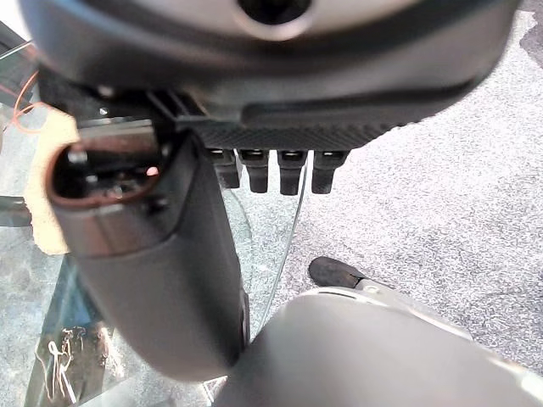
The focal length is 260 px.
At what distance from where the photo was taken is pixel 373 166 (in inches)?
24.13

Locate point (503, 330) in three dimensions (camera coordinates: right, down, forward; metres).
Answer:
(0.458, 0.232, 0.501)

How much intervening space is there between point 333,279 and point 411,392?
46.6 centimetres

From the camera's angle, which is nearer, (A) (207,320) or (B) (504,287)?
(A) (207,320)

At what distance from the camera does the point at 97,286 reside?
0.056 meters

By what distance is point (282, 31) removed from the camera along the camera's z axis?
0.135 feet

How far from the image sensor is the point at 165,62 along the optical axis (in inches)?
1.73

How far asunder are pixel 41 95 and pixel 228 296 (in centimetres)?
6.2

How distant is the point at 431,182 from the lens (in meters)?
0.577

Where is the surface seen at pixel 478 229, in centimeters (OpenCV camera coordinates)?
(43.7, 3.7, 54.0)

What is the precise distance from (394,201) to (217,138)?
59.4 centimetres

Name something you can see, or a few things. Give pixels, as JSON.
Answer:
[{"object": "cloth", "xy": [41, 211]}]

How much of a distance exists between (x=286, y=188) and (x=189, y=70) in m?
0.108

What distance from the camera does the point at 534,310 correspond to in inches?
19.46

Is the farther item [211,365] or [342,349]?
[342,349]

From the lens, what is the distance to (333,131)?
72 mm

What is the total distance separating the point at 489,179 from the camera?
0.554m

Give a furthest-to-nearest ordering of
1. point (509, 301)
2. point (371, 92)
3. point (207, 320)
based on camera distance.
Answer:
1. point (509, 301)
2. point (207, 320)
3. point (371, 92)
